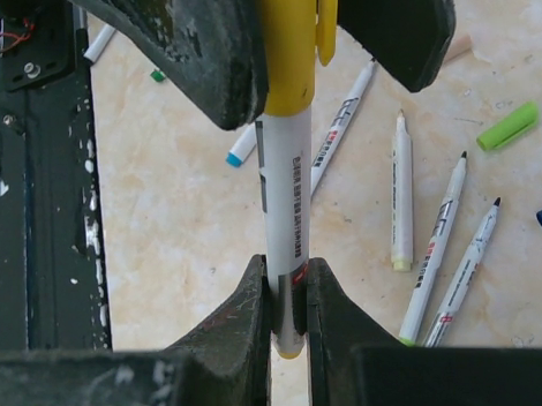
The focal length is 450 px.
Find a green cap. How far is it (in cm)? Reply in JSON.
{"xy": [524, 117], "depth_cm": 28.9}
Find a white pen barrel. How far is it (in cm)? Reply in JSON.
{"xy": [93, 51], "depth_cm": 40.3}
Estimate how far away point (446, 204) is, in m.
0.287
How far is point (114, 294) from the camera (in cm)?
33.4
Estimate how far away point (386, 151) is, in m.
0.315
